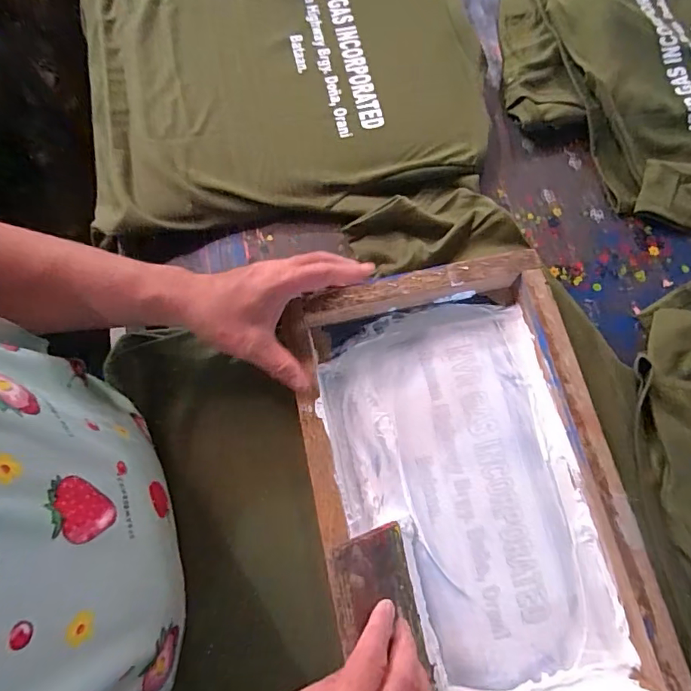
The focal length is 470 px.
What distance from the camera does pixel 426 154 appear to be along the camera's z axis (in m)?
0.557

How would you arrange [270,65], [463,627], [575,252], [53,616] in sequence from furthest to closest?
1. [270,65]
2. [575,252]
3. [463,627]
4. [53,616]

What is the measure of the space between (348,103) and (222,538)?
1.698 ft

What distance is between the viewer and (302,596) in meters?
0.451

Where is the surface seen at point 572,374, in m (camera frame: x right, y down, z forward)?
(0.221, 0.029, 0.447)

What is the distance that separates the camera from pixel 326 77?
59.4 cm

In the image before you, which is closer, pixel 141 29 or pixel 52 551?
pixel 52 551

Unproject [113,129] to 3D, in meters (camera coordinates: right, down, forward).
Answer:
(-0.279, -0.261, 0.577)

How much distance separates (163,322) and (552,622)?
45.2 centimetres

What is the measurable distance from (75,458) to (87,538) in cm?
5.3

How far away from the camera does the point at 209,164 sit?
1.827 feet

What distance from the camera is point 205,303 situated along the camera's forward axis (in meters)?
0.421

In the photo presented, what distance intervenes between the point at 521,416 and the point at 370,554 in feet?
0.694

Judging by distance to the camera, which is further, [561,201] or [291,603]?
[561,201]

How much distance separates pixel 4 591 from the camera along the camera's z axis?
0.849 feet

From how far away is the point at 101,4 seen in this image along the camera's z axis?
0.645 m

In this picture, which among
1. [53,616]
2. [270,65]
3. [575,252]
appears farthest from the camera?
[270,65]

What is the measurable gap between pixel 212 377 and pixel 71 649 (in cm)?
26.0

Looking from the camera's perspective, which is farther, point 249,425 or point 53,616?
point 249,425

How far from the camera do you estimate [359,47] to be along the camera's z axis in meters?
0.607

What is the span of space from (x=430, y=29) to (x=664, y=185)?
1.206 feet

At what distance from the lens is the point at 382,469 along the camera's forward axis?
475 mm

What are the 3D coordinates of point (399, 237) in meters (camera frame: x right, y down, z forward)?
(0.064, -0.125, 0.538)
